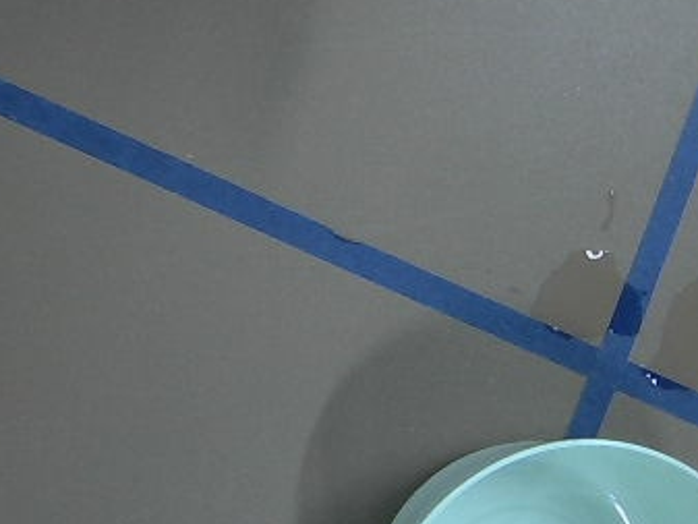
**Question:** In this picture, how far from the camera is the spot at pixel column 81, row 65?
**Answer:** 280 mm

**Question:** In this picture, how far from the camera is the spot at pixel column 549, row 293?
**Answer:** 313 mm

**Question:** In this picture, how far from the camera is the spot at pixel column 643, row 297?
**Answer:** 318 mm

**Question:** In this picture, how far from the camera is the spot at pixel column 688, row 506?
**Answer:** 288 mm

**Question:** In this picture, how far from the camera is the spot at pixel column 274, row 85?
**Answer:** 292 mm

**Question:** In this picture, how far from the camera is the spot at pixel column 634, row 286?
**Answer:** 318 mm

